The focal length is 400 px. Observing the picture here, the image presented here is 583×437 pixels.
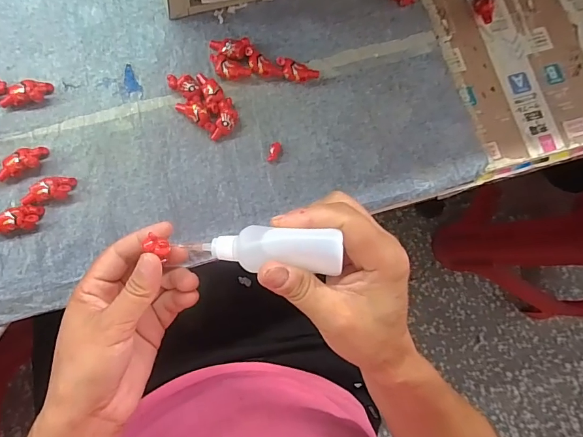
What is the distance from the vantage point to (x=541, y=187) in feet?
3.376

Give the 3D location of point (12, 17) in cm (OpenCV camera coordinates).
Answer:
(-24.4, -17.7, 30.0)

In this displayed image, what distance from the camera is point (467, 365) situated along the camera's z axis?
3.825 feet

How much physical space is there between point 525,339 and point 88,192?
4.034ft

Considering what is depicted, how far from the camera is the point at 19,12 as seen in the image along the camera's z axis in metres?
0.301

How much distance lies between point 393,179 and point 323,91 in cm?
10.1

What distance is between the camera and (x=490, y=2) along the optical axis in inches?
16.09

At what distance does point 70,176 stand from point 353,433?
0.349 m

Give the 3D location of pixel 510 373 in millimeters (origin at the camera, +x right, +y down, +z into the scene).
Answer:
(545, 395, 1195)

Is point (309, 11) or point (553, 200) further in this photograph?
point (553, 200)

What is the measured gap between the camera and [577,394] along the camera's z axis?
1.227m

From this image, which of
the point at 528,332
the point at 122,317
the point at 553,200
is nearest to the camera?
the point at 122,317

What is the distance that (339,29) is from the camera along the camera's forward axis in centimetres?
38.0

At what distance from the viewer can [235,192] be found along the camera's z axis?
0.338 meters

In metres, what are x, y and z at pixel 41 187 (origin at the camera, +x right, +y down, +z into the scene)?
(-0.198, -0.025, 0.283)

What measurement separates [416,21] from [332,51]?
3.63 inches

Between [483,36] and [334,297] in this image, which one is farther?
[483,36]

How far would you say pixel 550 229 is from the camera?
1.041 meters

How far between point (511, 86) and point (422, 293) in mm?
813

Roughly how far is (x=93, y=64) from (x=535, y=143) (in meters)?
0.412

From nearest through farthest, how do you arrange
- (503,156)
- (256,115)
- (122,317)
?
(122,317) → (256,115) → (503,156)

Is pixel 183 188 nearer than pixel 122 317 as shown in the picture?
No

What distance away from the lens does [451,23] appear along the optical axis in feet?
1.339
